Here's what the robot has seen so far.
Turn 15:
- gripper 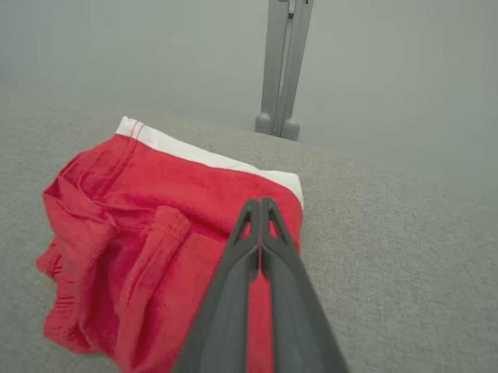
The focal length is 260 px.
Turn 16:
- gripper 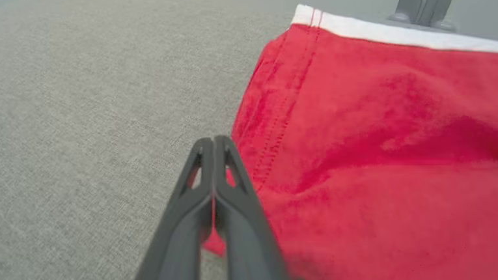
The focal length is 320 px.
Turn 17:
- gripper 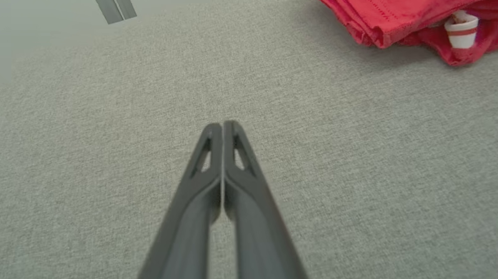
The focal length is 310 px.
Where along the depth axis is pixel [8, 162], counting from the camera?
233 millimetres.

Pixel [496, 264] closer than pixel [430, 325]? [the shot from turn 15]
Nope.

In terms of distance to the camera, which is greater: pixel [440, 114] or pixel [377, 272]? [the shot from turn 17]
Pixel [440, 114].

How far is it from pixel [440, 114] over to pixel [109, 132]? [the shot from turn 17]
235 millimetres.

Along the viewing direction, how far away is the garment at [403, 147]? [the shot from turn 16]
156 millimetres.

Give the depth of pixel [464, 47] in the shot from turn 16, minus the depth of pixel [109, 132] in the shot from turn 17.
-62 millimetres.

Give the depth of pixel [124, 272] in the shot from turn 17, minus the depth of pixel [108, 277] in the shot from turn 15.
41 millimetres.

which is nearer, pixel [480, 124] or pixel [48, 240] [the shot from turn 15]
Pixel [48, 240].

